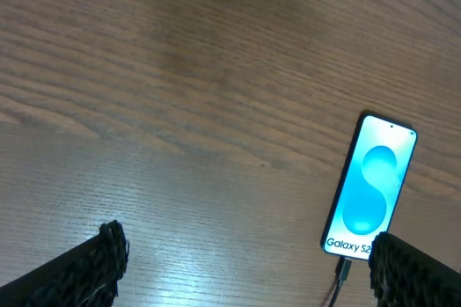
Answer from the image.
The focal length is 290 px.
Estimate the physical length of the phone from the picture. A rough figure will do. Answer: 159 mm
